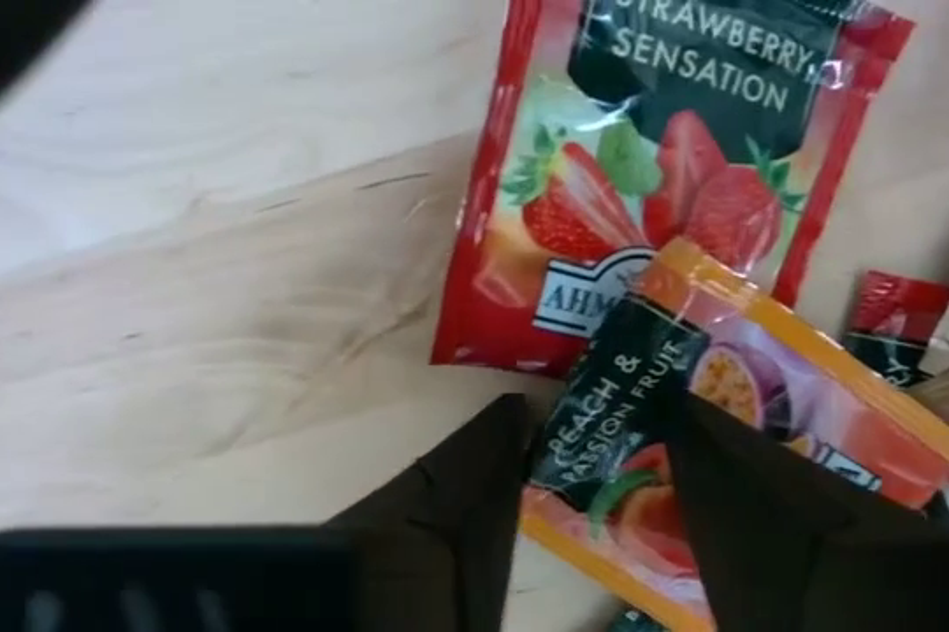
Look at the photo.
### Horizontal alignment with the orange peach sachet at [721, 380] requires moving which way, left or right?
right

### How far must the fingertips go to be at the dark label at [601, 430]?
about 1.1 centimeters

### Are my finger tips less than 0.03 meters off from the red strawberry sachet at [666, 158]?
no

